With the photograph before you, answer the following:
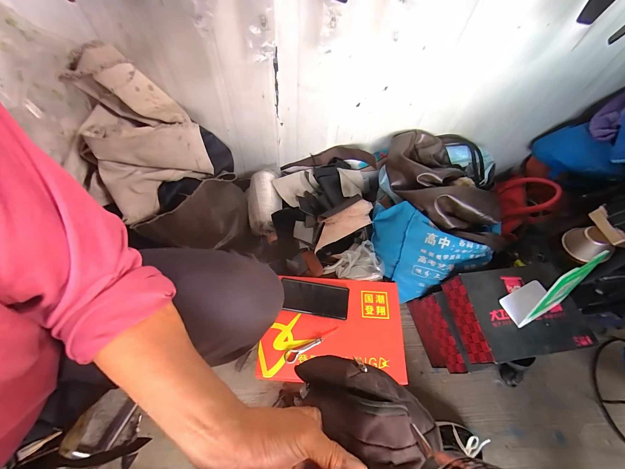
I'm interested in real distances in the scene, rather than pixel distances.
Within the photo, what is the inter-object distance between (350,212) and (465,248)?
24.6 centimetres

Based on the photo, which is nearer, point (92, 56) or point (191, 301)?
point (191, 301)

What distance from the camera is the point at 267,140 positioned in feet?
2.150

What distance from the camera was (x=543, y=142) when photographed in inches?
24.33

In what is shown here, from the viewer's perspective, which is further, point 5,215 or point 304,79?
point 304,79

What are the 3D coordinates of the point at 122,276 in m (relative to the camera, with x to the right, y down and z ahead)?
(-0.190, 0.042, 0.264)

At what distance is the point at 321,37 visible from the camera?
15.65 inches

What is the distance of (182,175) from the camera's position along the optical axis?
1.691ft

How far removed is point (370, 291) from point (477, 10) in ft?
1.781

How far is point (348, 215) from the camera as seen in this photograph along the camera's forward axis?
2.008 feet

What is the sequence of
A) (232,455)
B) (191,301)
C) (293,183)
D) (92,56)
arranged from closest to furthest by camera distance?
(232,455) → (191,301) → (92,56) → (293,183)

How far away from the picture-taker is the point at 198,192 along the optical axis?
48.9 centimetres

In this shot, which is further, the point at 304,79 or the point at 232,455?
the point at 304,79

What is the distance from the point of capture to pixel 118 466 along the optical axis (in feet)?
1.733

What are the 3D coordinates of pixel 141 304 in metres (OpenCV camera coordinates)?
(-0.170, 0.069, 0.263)

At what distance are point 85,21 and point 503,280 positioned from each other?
33.51 inches

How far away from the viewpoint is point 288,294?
0.780 m

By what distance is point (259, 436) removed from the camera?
231 millimetres

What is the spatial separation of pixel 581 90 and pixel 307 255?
0.671 metres

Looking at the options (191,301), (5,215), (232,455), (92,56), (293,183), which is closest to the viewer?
(5,215)

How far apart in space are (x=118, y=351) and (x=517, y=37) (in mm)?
739

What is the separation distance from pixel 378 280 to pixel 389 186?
22.5 centimetres

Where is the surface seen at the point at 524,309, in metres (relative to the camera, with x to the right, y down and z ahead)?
(0.399, 0.140, 0.499)
